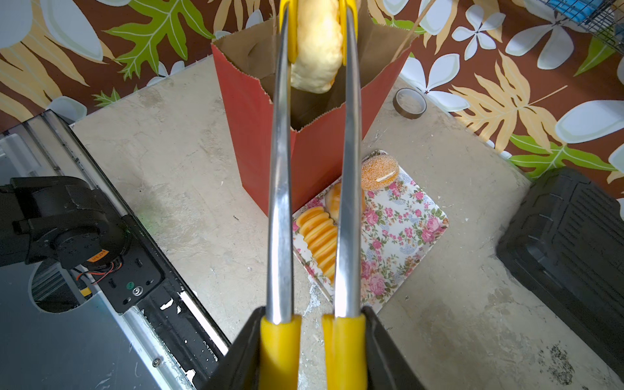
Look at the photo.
In the camera view, which horizontal direction from the gripper is the small bun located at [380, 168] in?
right

From the camera's view, is my hand to the right of the tray located at [404, 220]?
no

Determine whether a 6 inches forward translation of the gripper moves the fingertips beyond the point level with the small bun.
no

